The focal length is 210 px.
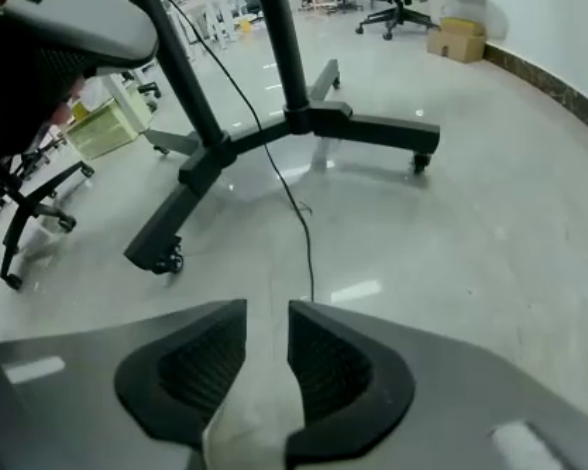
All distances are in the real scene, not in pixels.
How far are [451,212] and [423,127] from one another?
163mm

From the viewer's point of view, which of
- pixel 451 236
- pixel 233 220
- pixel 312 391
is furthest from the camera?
pixel 233 220

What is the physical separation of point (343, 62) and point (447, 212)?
987mm

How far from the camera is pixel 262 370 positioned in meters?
0.28

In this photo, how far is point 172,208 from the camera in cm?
32.4

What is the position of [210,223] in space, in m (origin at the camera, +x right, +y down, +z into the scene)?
(-0.177, -0.021, 0.433)

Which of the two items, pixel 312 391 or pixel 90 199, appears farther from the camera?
pixel 90 199

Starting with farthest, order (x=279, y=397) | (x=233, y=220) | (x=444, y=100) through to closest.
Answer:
(x=444, y=100), (x=233, y=220), (x=279, y=397)

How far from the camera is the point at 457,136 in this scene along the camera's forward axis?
1.499 feet

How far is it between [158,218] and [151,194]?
0.31m

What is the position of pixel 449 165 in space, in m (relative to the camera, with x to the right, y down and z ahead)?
(0.353, -0.142, 0.413)

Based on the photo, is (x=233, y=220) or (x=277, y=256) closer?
(x=277, y=256)

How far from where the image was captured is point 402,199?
0.39 metres

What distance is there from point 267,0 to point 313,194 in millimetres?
368

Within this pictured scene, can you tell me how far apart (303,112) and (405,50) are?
1.14 metres

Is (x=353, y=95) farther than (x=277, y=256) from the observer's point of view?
Yes

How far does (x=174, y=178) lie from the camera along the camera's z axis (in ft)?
1.81

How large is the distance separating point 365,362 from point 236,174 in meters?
0.51

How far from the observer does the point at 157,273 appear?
1.064 feet

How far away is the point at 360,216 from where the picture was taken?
0.39m

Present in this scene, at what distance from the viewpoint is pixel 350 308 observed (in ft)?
1.02

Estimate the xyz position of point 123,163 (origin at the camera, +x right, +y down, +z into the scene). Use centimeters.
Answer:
(-71.7, -28.2, 69.3)

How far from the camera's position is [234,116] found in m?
0.74
